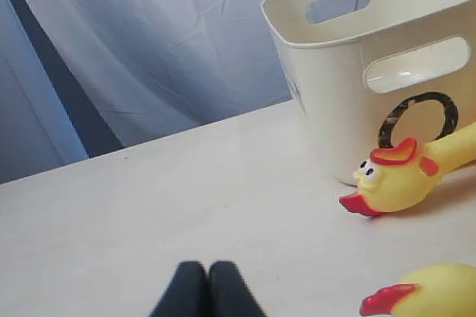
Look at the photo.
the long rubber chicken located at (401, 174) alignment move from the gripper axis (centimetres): right 14.9 and down 7.9
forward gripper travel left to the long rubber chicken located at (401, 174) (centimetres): 26.7
